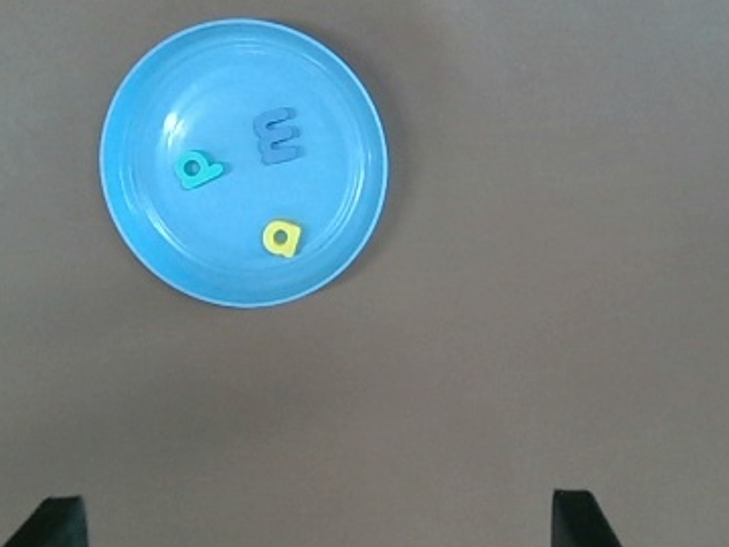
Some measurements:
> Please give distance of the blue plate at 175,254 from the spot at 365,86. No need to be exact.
Approx. 18 centimetres.
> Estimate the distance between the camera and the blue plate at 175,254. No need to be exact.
Approx. 56 centimetres.
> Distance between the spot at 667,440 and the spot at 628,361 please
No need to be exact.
Approx. 7 centimetres.
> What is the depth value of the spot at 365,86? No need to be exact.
Approx. 54 centimetres.
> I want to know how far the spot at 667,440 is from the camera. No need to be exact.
Approx. 60 centimetres.
